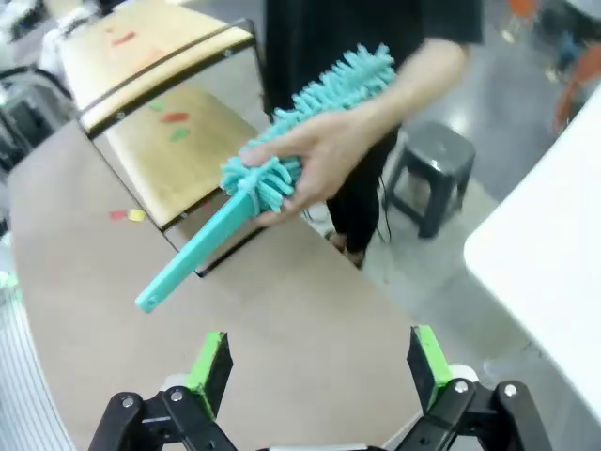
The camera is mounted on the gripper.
measured distance the grey stool at <431, 165> to the point at <300, 225>: 79.7 centimetres
measured distance the teal fluffy duster at <281, 159> to the point at <528, 48>: 286.8 centimetres
measured distance the point at <71, 219> to the point at <39, 228>: 13.8 centimetres
measured distance the point at <377, 343> to the point at <555, 253>: 36.2 centimetres
the teal fluffy duster at <281, 159> depth value: 32.6 centimetres
foreground pick, the point at <300, 225> vs the grey stool at <431, 165>: the point at <300, 225>
nearest pick (the point at <39, 228>, the point at <528, 48>): the point at <39, 228>
measured depth of the point at <555, 253>: 47.7 centimetres
